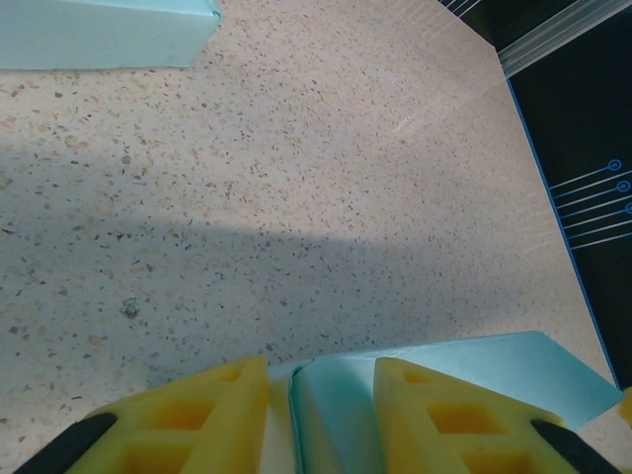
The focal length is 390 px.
point 161,409 camera distance: 6.8cm.
depth of point 302,440: 8.7cm.
point 521,125-point 354,311 closer to camera: Point 354,311.
point 174,325 distance from viewpoint: 17.5cm.
point 96,147 camera distance: 17.7cm.
